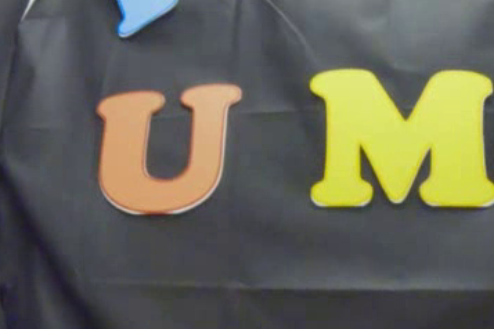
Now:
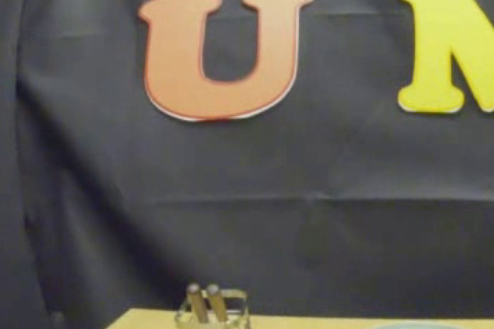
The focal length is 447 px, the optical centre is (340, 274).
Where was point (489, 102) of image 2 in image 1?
[397, 194]
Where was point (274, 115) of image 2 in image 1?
[202, 211]
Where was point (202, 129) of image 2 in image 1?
[143, 221]
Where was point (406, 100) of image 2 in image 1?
[317, 195]
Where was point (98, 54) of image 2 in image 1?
[64, 147]
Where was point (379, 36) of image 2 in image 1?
[296, 132]
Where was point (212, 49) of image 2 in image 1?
[154, 147]
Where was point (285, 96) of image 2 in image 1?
[212, 193]
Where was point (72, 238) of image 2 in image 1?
[39, 306]
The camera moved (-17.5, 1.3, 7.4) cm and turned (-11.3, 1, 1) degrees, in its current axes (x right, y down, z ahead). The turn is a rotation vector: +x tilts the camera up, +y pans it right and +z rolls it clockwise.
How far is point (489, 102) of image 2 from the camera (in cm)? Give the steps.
Match in image 1: (397, 194)
Lens distortion: too large to triangulate
Estimated depth ≈ 70.0 cm
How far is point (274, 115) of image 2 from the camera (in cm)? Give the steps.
Match in image 1: (202, 211)
Lens distortion: too large to triangulate
Estimated depth ≈ 71.1 cm
